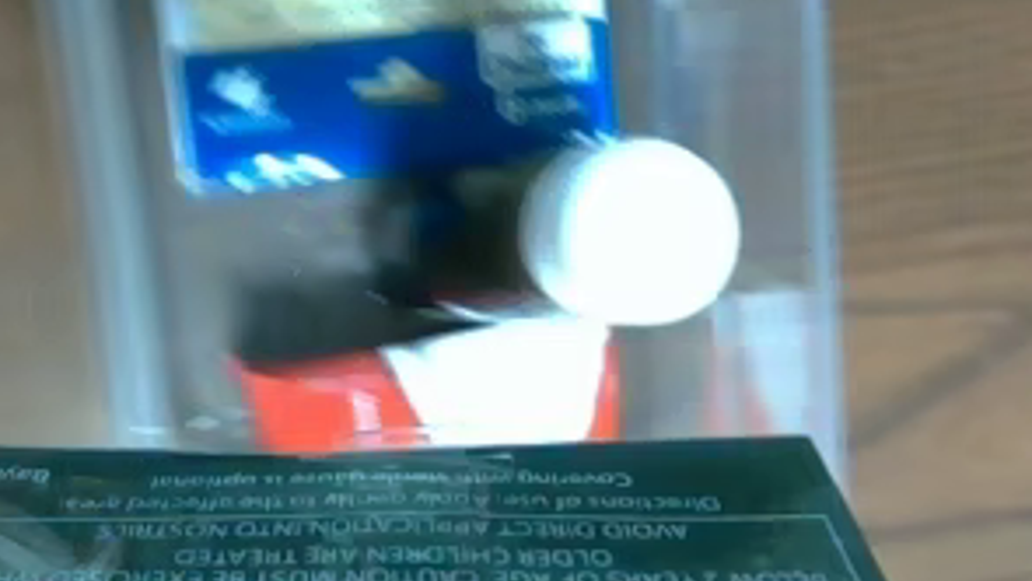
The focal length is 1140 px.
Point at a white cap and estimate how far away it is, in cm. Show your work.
Position in the image: (627, 229)
Endpoints: (522, 231), (739, 231)
Size in the image = 739 - 522 = 217 px
True size ≈ 3.4 cm
Distance from the camera = focal length * true size / size in the image = 1140 * 3.4 / 217 = 17.9 cm
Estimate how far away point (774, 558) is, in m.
0.069
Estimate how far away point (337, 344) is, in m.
0.294
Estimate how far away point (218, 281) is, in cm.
28.7
